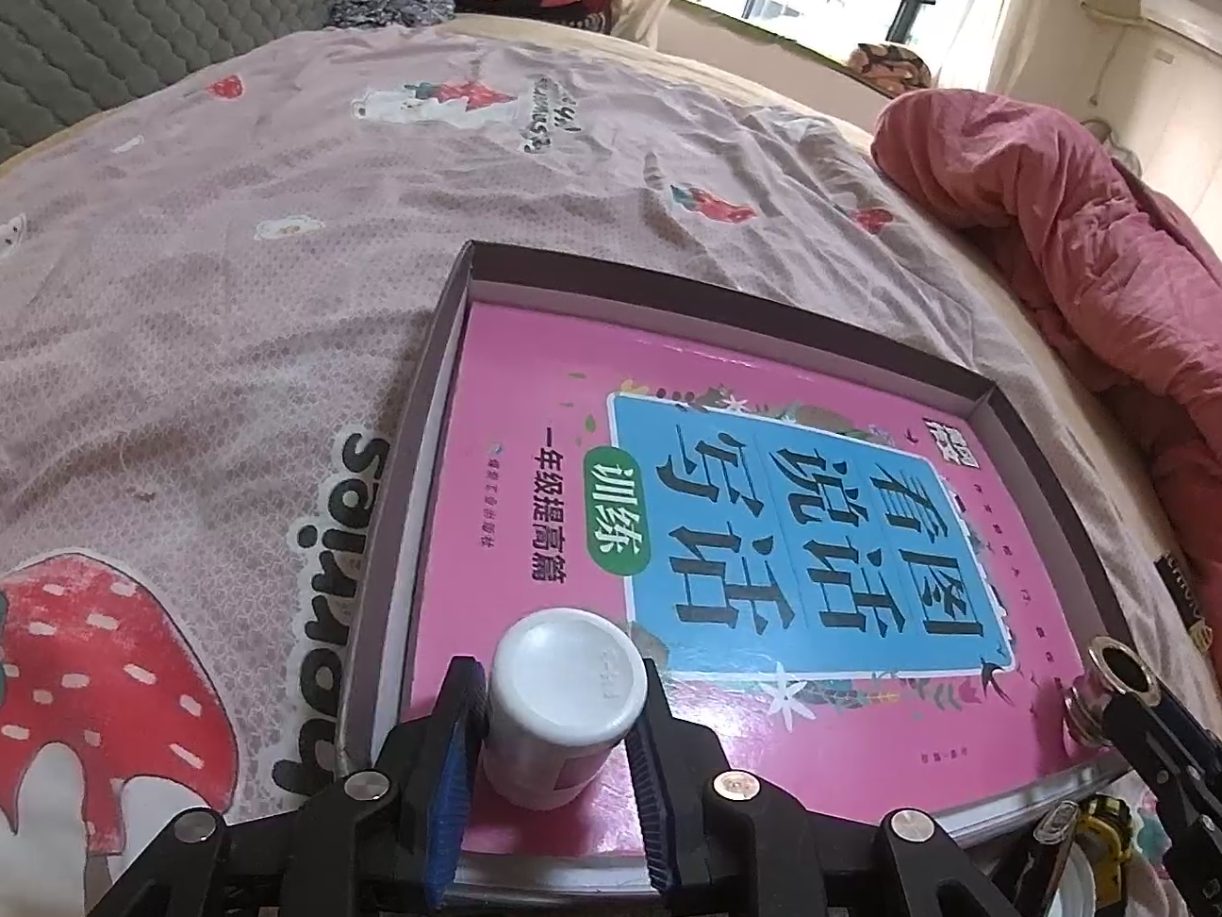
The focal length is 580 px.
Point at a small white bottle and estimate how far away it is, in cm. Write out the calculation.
Pixel: (557, 708)
Edge pixels: (489, 702), (637, 719)
Size in pixels = √((637 − 489)² + (719 − 702)²) = 149 px
Real size ≈ 2.4 cm
Distance = focal length × real size ÷ size in pixels = 580 × 2.4 ÷ 149 = 9.3 cm
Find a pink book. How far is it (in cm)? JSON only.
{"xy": [756, 538], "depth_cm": 18.9}
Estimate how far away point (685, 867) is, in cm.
6.5
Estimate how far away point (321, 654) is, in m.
0.139
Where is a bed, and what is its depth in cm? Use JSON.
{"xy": [125, 405], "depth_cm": 15.9}
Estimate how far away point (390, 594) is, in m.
0.132
